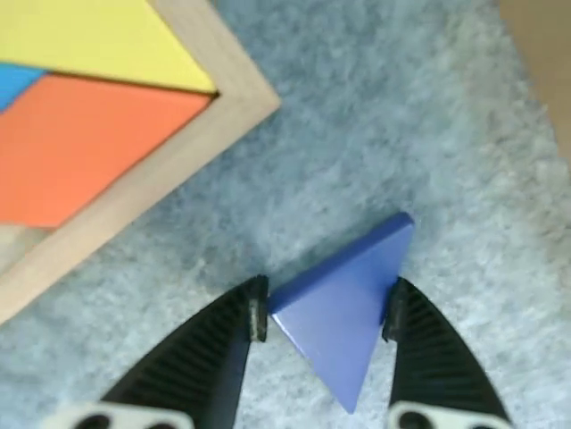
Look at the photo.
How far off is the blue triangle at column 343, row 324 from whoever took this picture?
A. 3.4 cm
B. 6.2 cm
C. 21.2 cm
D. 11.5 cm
D. 11.5 cm
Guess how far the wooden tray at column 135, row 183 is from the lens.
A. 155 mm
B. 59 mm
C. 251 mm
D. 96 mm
D. 96 mm
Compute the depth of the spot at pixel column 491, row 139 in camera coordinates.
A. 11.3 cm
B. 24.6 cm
A. 11.3 cm
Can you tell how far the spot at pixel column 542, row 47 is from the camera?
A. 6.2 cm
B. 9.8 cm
B. 9.8 cm
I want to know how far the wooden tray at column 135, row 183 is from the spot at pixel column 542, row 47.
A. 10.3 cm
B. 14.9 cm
A. 10.3 cm
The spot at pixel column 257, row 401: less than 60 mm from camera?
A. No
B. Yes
A. No
